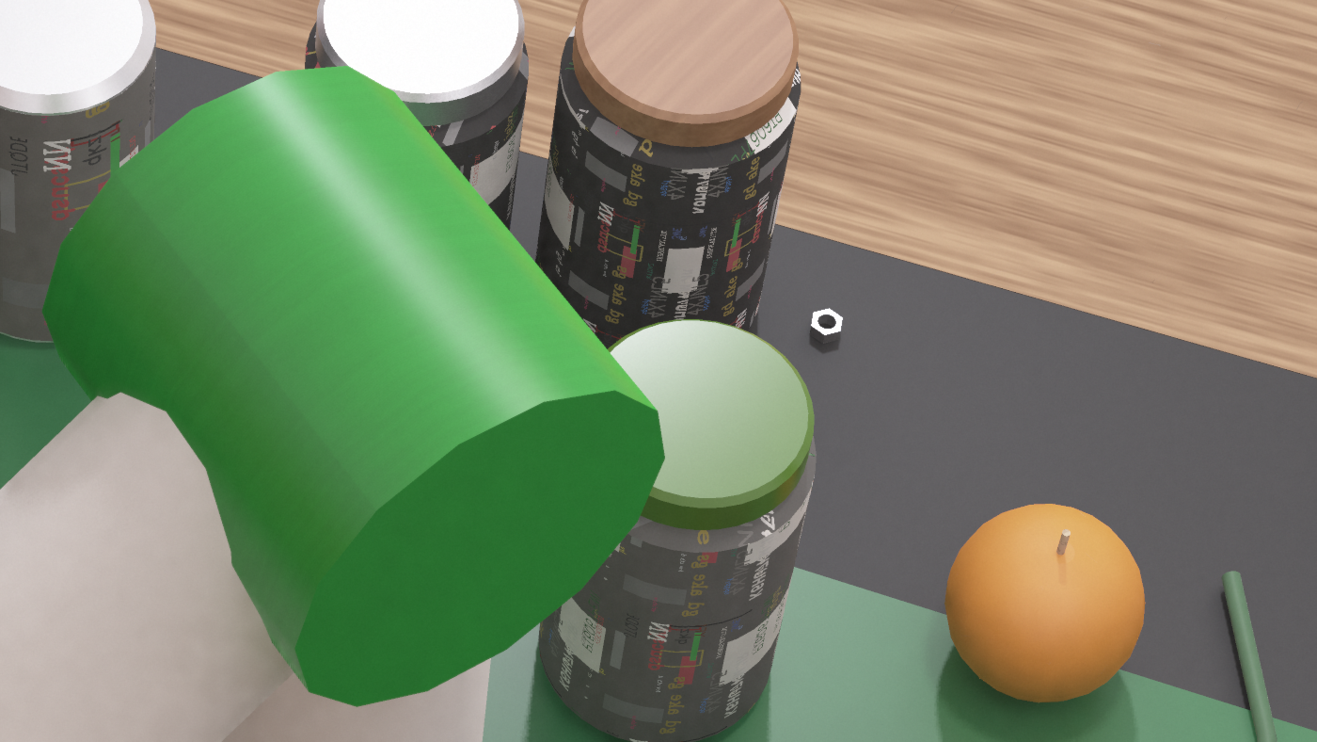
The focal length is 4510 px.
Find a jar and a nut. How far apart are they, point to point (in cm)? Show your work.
Jar: pixel (668, 160), depth ≈ 136.9 cm
Nut: pixel (826, 319), depth ≈ 147.7 cm
Offset across the image ≈ 7.0 cm
Depth offset = 147.7 - 136.9 = 10.8 cm
Total distance = √(offset across the image² + depth offset²) = √(7.0² + 10.8²) = 12.9 cm
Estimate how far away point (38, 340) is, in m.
1.434
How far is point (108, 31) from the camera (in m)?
1.360
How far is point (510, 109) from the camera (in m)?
1.383
